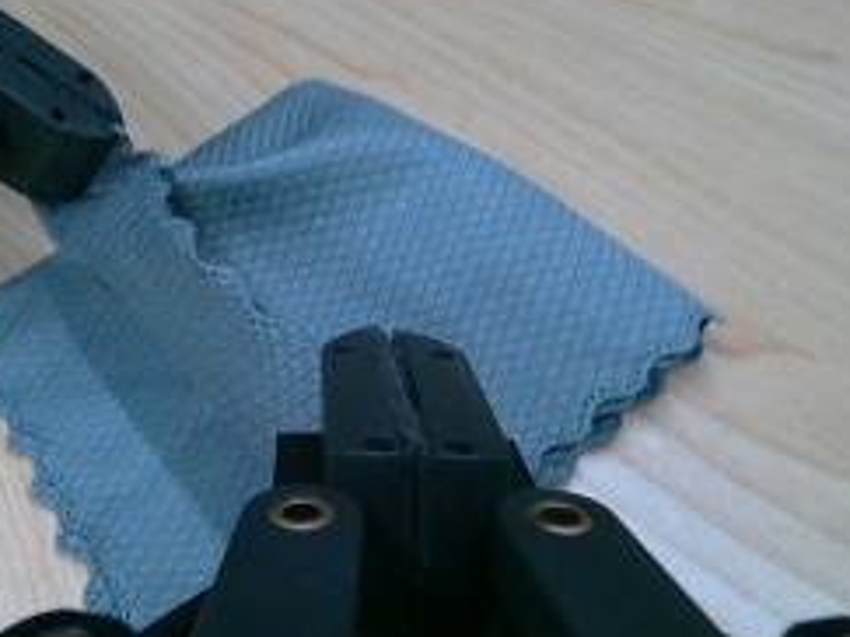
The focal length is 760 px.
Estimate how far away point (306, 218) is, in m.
0.169
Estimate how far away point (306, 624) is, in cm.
5.6
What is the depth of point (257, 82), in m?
0.227
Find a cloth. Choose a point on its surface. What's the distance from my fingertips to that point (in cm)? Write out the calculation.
Where the fingertips would meet: at (384, 415), depth ≈ 11.2 cm
Cloth: at (334, 222), depth ≈ 16.8 cm
Ahead = object depth - fingertip depth = 16.8 - 11.2 = 5.6 cm
Right of the fingertips ≈ -0.7 cm
Down from the fingertips ≈ -3.9 cm
Distance = sqrt(ahead^2 + right^2 + down^2) = sqrt(5.6^2 + (-0.7)^2 + (-3.9)^2) = 6.9 cm
